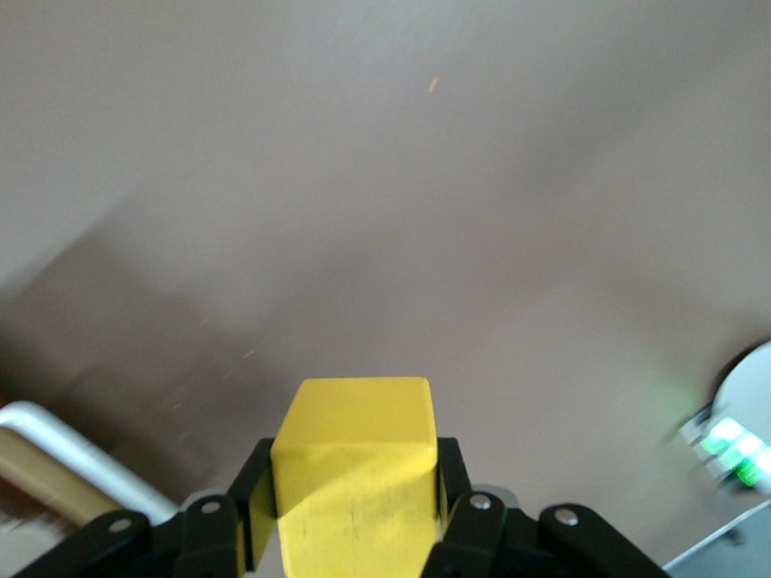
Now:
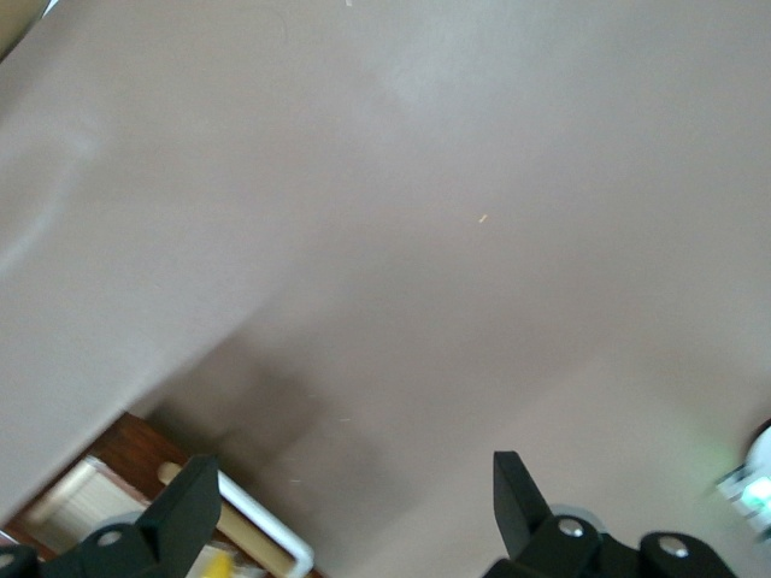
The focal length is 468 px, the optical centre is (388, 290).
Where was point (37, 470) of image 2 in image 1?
out of view
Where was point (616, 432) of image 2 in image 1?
[579, 370]
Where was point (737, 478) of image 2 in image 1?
[700, 420]
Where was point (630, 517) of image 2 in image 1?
[586, 468]
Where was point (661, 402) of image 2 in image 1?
[631, 335]
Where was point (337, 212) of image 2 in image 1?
[240, 59]
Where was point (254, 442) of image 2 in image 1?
[127, 384]
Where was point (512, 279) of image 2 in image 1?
[470, 172]
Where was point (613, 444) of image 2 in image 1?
[575, 385]
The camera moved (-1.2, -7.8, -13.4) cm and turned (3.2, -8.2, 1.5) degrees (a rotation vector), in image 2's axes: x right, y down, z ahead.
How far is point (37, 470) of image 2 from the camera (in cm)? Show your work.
Match in image 1: out of view, so can't triangulate
Estimated depth ≈ 64.8 cm
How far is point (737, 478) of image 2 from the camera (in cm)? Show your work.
Match in image 1: (700, 420)
Lens distortion: small
Without the rotation = (700, 420) rotated by (-3.2, 8.2, -1.5) degrees = (819, 456)
Parallax in x = 819 - 737 = 82 px
Pixels from centre = 819 - 388 = 431 px
Depth = (focal length · move right - pixels from centre · move ahead) / parallax = (468 · (-1.2) - 431 · (-13.4)) / 82 = (-561.6 - (-5775.4)) / 82 = 5213.8 / 82 = 63.6 cm
